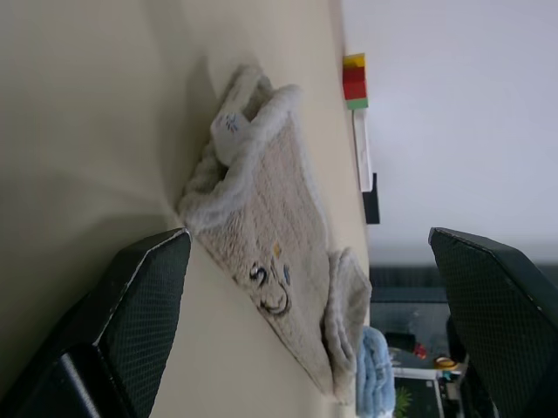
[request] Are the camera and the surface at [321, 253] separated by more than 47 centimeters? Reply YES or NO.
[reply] NO
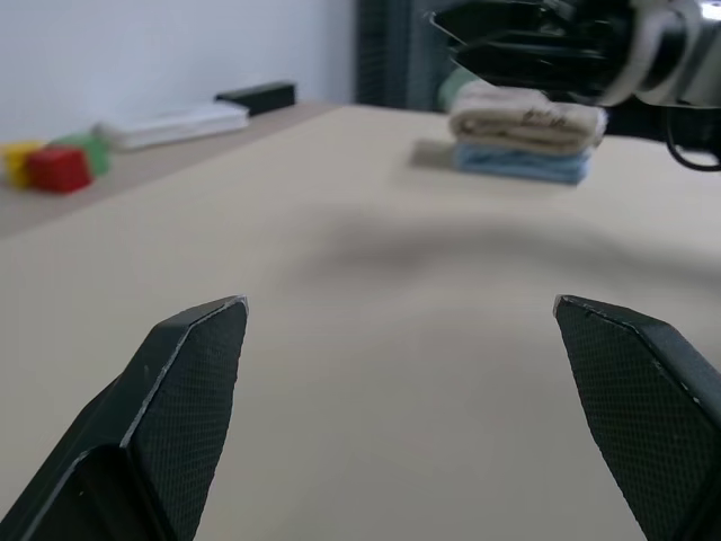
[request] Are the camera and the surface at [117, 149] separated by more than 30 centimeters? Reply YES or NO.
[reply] YES
